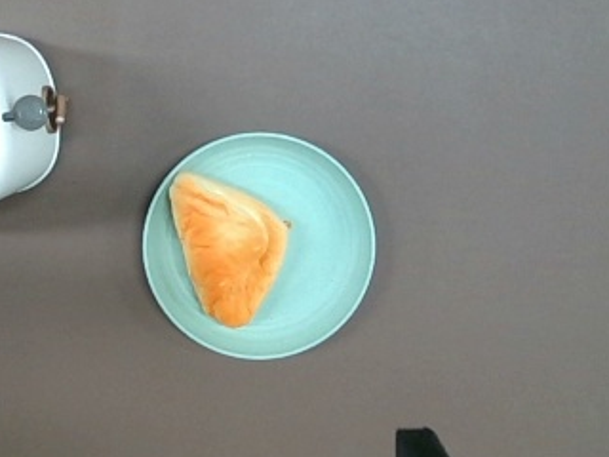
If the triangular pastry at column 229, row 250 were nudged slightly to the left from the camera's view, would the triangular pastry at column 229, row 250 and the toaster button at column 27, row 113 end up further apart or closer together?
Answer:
closer together
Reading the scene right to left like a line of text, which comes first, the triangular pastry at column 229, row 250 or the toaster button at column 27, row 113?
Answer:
the triangular pastry
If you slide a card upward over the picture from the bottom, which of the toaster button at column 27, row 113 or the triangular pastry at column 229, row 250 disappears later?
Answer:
the toaster button
